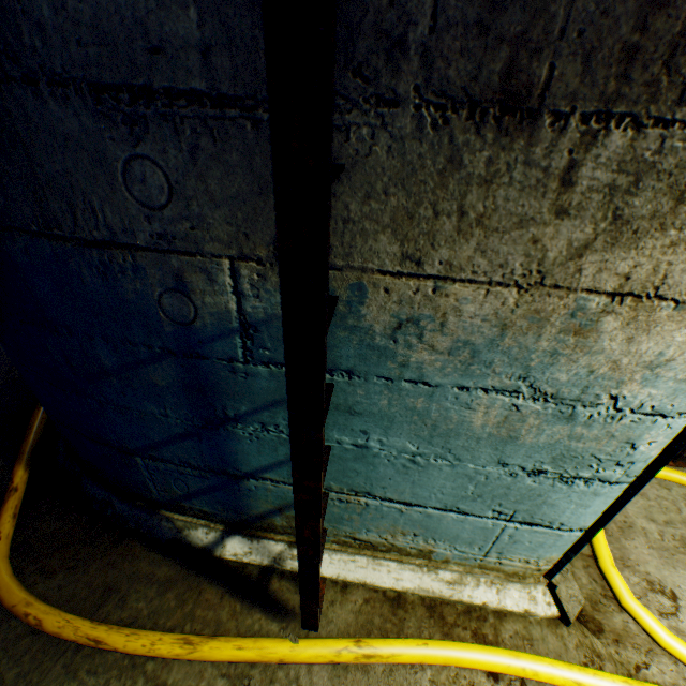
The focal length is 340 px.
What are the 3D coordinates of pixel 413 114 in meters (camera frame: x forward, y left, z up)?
(0.64, -0.13, 0.43)

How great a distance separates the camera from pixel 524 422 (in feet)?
3.42

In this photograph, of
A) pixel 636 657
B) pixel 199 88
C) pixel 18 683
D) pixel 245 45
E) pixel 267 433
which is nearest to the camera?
pixel 245 45

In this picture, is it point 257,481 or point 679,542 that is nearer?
point 257,481

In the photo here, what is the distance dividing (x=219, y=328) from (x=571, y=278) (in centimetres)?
91

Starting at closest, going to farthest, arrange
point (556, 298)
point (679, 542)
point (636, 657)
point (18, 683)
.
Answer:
point (556, 298)
point (18, 683)
point (636, 657)
point (679, 542)

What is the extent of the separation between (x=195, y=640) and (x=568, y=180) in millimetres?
2028

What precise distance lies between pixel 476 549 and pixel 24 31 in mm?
2102

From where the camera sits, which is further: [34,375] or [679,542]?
[679,542]

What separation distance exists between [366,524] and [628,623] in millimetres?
1342

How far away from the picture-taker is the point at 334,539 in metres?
1.64

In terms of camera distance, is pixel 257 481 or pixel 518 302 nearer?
pixel 518 302

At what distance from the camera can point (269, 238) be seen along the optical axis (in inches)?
32.1

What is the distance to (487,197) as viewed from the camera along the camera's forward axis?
70 cm

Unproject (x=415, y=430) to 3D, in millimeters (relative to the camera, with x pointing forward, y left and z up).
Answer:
(1127, -238, -287)

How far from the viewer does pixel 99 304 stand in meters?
1.02

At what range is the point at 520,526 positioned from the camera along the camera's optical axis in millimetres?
1363

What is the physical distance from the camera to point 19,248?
971 millimetres

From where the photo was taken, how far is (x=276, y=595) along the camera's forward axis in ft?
5.34

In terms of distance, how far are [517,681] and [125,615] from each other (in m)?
1.71

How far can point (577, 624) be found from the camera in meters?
1.60

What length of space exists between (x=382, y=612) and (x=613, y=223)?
1.78 meters

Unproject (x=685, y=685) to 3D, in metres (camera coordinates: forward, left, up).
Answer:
(1.44, -1.44, -1.44)
